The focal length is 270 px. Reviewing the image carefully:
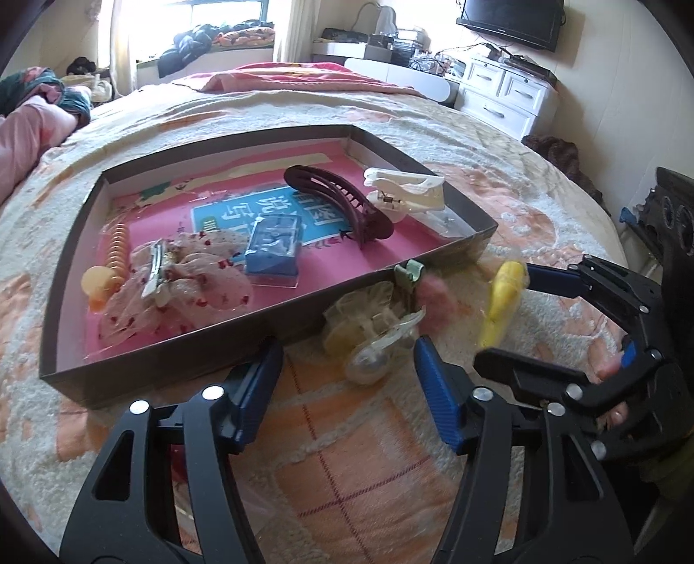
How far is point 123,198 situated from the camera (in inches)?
7.70

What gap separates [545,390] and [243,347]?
0.425 ft

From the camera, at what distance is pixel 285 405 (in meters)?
0.107

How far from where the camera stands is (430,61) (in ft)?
4.876

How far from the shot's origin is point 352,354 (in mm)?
112

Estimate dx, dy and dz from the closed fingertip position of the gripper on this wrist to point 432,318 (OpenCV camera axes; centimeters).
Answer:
(4.5, -1.3, 0.4)

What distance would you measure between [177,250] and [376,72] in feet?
7.257

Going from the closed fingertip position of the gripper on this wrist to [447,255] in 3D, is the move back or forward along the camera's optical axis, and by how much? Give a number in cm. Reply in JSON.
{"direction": "forward", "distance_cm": 2.8}

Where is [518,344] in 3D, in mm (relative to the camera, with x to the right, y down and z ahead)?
(111, 43, 142)

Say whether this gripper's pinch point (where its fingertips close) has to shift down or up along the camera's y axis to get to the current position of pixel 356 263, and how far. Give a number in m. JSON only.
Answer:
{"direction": "up", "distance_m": 0.044}

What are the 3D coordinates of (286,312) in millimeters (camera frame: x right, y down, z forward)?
(-25, 15, 108)

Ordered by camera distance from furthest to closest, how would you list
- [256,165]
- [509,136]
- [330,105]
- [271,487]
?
[509,136] → [330,105] → [256,165] → [271,487]

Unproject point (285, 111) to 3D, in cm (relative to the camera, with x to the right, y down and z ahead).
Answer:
(-12.1, -32.7, 44.7)

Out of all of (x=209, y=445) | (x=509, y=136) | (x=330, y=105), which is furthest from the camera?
(x=509, y=136)

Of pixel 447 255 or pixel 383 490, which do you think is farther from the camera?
pixel 447 255

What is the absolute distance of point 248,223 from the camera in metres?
0.188

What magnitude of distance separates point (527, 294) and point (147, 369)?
247mm

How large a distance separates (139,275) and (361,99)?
0.658 metres

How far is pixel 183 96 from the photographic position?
56.9 centimetres

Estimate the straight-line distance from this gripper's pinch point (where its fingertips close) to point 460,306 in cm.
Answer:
8.4

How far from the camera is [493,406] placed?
6.4cm

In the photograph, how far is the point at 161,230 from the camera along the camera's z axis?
17.3 cm

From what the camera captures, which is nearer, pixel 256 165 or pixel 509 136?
pixel 256 165

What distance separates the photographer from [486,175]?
0.346 meters

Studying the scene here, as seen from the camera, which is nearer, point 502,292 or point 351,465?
point 351,465

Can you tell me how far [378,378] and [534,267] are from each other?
4.83 inches

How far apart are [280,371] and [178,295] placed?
6.1cm
